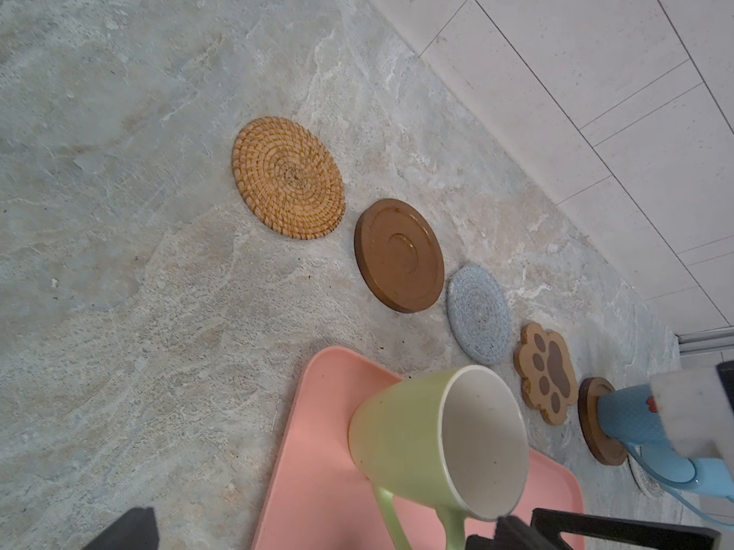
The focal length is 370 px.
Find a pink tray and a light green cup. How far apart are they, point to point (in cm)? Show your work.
Pink tray: at (323, 537), depth ~ 25.9 cm
Light green cup: at (436, 435), depth ~ 19.9 cm
Offset across the image ~ 10.5 cm
Depth offset = 25.9 - 19.9 = 6.0 cm
Total distance = sqrt(offset across the image**2 + depth offset**2) = sqrt(10.5**2 + 6.0**2) = 12.1 cm
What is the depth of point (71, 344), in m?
0.21
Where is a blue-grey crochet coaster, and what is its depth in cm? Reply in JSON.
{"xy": [476, 303], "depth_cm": 41.3}
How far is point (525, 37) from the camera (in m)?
0.47
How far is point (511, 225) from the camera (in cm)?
50.5
